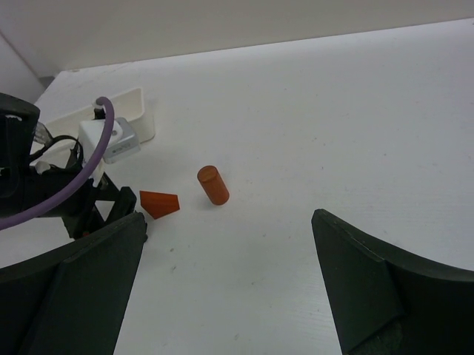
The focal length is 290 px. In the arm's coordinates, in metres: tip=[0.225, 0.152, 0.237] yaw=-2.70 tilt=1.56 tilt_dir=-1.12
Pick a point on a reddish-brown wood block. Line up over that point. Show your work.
Reddish-brown wood block: pixel (157, 203)
Spot straight below the gripper: (287, 320)
Error right in the image ≈ -0.166 m
Error up in the image ≈ 0.159 m
Image right, in the arm's axes = (cos(yaw), sin(yaw)) = (cos(-2.70), sin(-2.70)) = (-0.904, -0.427)
Image up, in the arm's axes = (-sin(yaw), cos(yaw)) = (0.427, -0.904)
Move = error right × image right + error up × image up = -0.166 × (-0.904, -0.427) + 0.159 × (0.427, -0.904) = (0.218, -0.073) m
Goal = tip + move = (0.225, 0.152) + (0.218, -0.073) = (0.443, 0.079) m
Length of the move = √(0.218² + (-0.073)²) = 0.230 m
Already lined up (within 0.02 m)? 0.230 ≥ 0.02, so no
